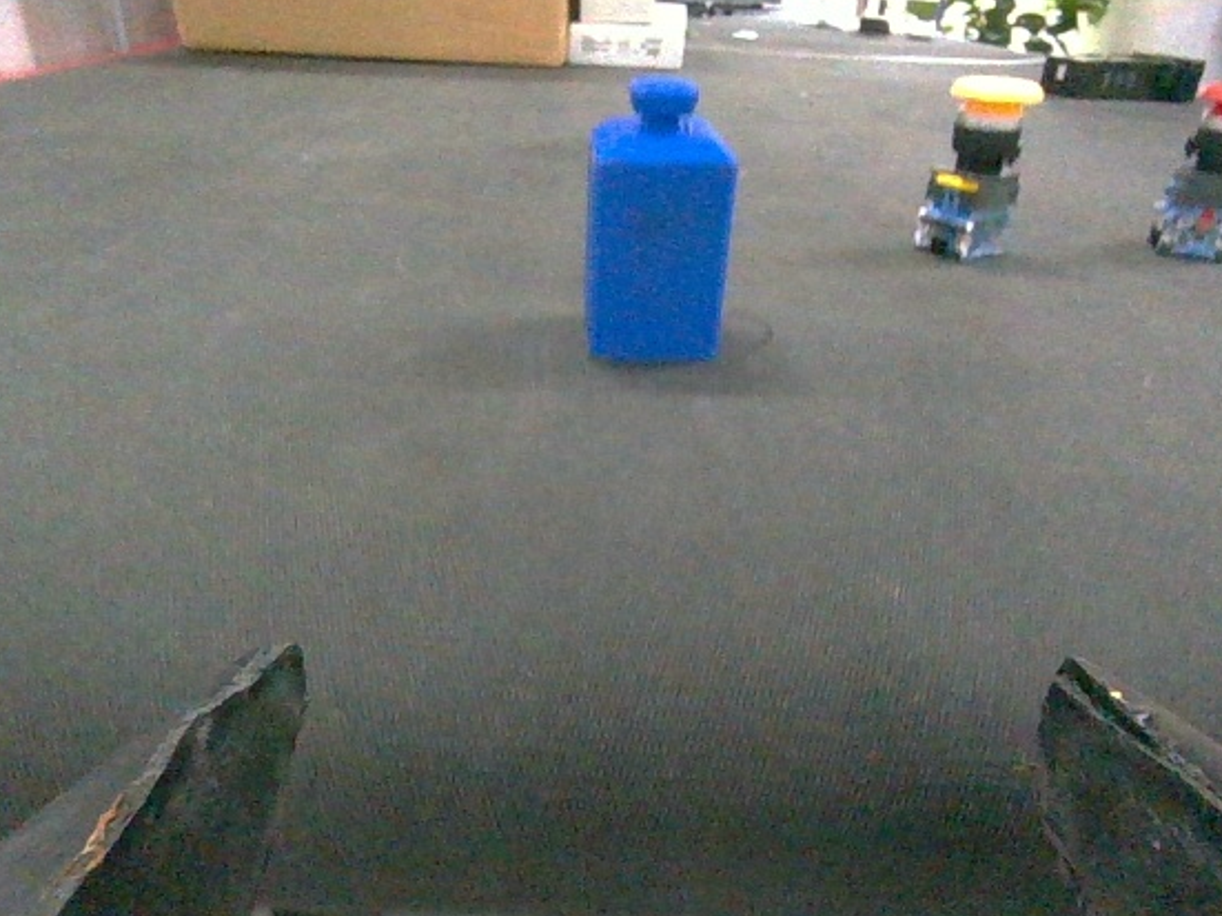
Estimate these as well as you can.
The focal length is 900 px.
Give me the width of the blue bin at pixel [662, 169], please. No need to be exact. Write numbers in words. Five centimetres.
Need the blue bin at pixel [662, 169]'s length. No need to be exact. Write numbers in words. Nine centimetres.
